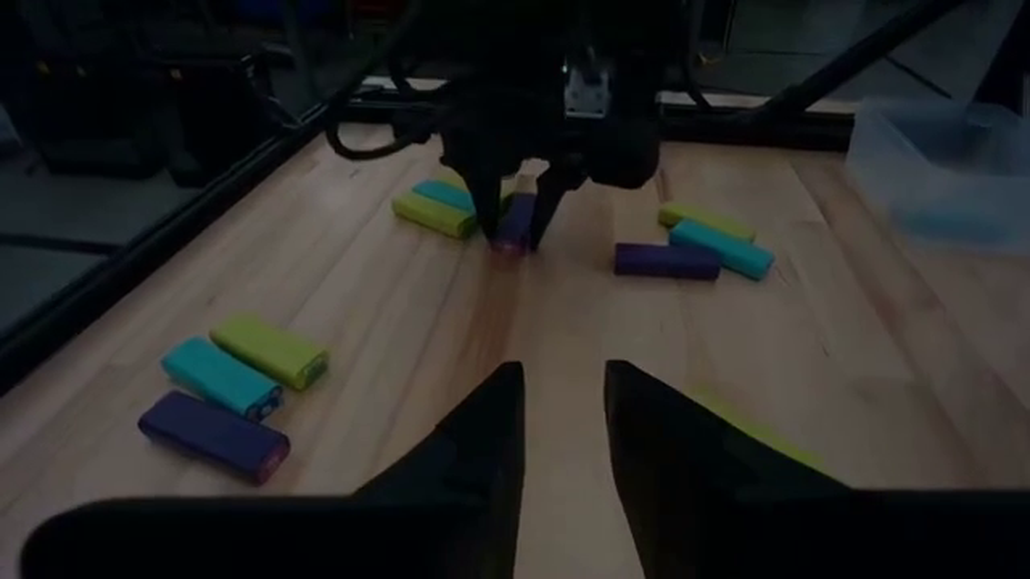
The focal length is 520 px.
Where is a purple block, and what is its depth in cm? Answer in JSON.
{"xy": [688, 262], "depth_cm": 37.9}
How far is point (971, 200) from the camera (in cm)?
39.8
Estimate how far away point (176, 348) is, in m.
0.30
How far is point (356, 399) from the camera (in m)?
0.29
